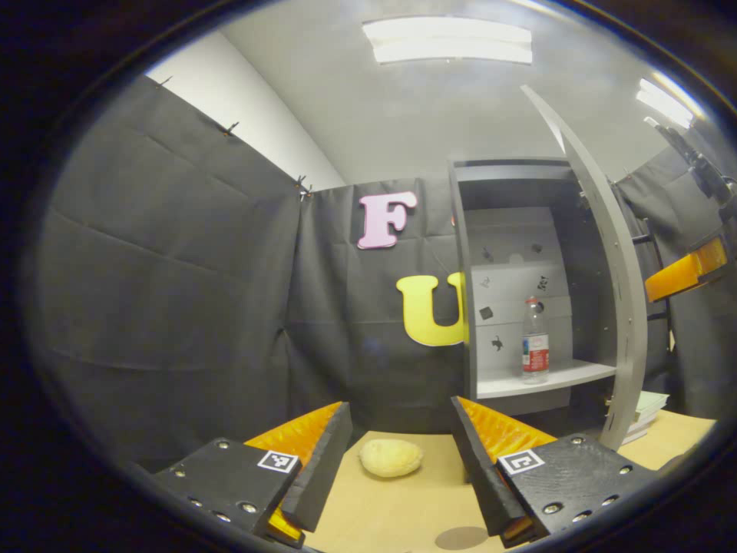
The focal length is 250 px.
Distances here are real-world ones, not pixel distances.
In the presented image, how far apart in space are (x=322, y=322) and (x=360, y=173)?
7.814 ft

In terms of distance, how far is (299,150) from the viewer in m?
1.88

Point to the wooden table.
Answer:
[401,507]

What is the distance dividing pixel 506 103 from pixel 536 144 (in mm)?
657

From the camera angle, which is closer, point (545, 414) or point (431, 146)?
point (545, 414)

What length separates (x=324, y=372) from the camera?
3.164 ft

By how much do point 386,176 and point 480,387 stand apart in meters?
2.83

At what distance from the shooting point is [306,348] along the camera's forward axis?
1.01m

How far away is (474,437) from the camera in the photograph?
0.09 meters

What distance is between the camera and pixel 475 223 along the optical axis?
0.82m

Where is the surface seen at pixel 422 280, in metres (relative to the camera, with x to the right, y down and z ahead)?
(0.217, 0.019, 0.968)

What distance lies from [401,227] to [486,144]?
1826 mm

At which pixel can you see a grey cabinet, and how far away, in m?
(517, 184), 0.573 m

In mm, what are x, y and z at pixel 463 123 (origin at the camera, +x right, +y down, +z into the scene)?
(817, -1626, 1734)

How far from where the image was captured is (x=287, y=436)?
0.10 m

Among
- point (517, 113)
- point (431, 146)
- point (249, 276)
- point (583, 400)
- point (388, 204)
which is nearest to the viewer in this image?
point (583, 400)

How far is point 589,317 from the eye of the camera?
48.1 centimetres

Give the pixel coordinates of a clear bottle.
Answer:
(534, 342)

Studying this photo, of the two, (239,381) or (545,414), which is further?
(239,381)

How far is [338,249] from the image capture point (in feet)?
3.73
